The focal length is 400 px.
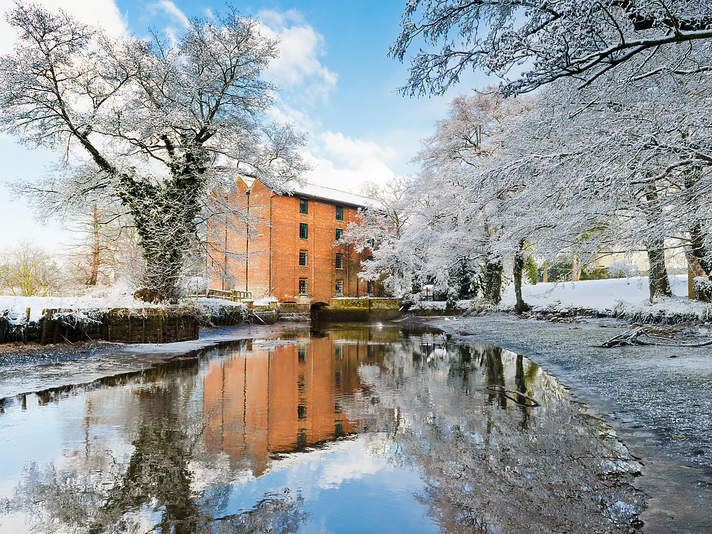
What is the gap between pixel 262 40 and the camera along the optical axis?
16.5 meters

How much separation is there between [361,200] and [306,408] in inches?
1570

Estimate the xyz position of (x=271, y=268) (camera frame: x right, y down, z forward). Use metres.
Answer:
(-7.43, 0.13, 35.23)

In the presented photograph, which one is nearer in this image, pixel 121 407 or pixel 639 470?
pixel 639 470

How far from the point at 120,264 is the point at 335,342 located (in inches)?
624

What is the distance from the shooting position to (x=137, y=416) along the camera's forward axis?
4993 millimetres

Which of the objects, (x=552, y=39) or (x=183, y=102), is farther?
(x=183, y=102)

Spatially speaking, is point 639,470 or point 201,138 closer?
point 639,470

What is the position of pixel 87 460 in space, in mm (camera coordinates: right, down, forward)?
(-2411, 1741, 3619)

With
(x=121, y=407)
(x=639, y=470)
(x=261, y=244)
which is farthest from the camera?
(x=261, y=244)

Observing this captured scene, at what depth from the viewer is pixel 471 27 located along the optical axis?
5.29 m

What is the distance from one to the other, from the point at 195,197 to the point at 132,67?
494 centimetres

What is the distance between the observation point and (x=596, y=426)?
4.40 meters

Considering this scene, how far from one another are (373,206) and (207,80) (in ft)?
81.1

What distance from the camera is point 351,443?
13.3ft

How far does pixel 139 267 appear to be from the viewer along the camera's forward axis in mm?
16310

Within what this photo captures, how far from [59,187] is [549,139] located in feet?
53.4

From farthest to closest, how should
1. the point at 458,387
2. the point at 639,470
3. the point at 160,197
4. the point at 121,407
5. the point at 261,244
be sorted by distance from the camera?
the point at 261,244 > the point at 160,197 > the point at 458,387 > the point at 121,407 > the point at 639,470

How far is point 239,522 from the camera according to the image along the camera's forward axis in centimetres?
256

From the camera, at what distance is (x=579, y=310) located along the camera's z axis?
19329mm

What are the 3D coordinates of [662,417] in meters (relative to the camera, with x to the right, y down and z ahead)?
(3.49, 1.71, 4.46)

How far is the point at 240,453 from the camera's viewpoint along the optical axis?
3754mm

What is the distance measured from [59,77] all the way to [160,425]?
15.1 meters
